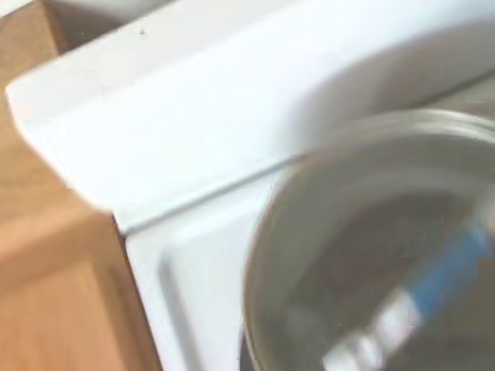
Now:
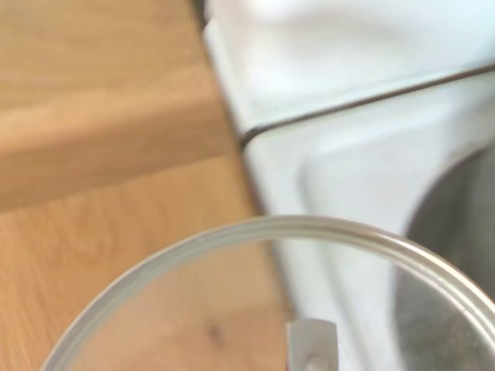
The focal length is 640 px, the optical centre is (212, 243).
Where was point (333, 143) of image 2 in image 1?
[188, 233]
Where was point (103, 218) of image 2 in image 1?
[12, 315]
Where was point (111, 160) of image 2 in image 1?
[33, 267]
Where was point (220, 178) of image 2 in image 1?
[86, 278]
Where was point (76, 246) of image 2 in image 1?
out of view
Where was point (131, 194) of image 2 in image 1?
[29, 296]
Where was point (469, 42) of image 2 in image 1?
[267, 142]
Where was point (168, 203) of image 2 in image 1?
[53, 300]
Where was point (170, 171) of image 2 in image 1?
[53, 276]
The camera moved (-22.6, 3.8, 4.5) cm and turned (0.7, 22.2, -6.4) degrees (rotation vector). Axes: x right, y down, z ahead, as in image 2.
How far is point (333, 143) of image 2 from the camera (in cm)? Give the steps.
Match in image 1: (188, 233)
Lens distortion: small
With the camera's turn undone = (188, 233) rotated by (-0.7, -22.2, 6.4) degrees = (-76, 223)
Disparity in x = -76 - 333 = -409 px
Pixels from centre = -76 - 212 = -288 px
Depth = (focal length · move right - pixels from centre · move ahead) / disparity = (640 · (-22.6) - (-288) · 4.5) / (-409) = (-14464 - (-1296)) / (-409) = -13168 / (-409) = 32.2 cm
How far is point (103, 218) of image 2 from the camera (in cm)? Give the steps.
Match in image 1: (12, 315)
Lens distortion: small
With the camera's turn undone = (12, 315) rotated by (-0.7, -22.2, 6.4) degrees = (-327, 297)
Disparity in x = -327 - 103 = -430 px
Pixels from centre = -327 - 212 = -539 px
Depth = (focal length · move right - pixels from centre · move ahead) / disparity = (640 · (-22.6) - (-539) · 4.5) / (-430) = (-14464 - (-2425.5)) / (-430) = -12038.5 / (-430) = 28.0 cm
